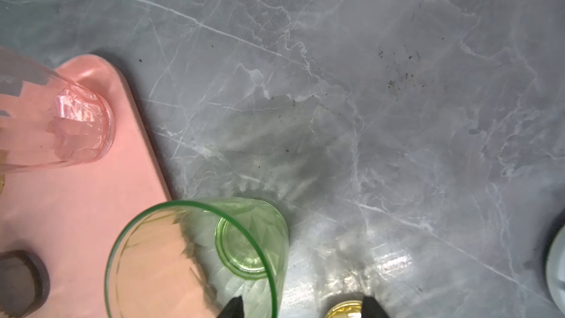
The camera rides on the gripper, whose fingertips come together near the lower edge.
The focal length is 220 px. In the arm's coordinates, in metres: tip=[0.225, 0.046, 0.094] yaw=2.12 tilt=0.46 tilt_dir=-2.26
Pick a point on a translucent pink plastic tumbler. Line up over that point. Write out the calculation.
Translucent pink plastic tumbler: pixel (43, 122)
Going straight down, the gripper lands at: (314, 246)
Gap right in the image ≈ -0.178 m
Gap up in the image ≈ 0.084 m
Image right, in the arm's axes = (cos(yaw), sin(yaw)) = (cos(2.12), sin(2.12)) = (-0.522, 0.853)
Image up, in the arm's axes = (-sin(yaw), cos(yaw)) = (-0.853, -0.522)
Move = gap right * image right + gap up * image up = -0.178 * (-0.522, 0.853) + 0.084 * (-0.853, -0.522) = (0.021, -0.196) m
New position = tip + move = (0.225, 0.046) + (0.021, -0.196) = (0.246, -0.150) m
Distance to move = sqrt(0.021^2 + (-0.196)^2) = 0.197 m
Lined up to begin with (within 0.02 m)? 0.197 >= 0.02, so no
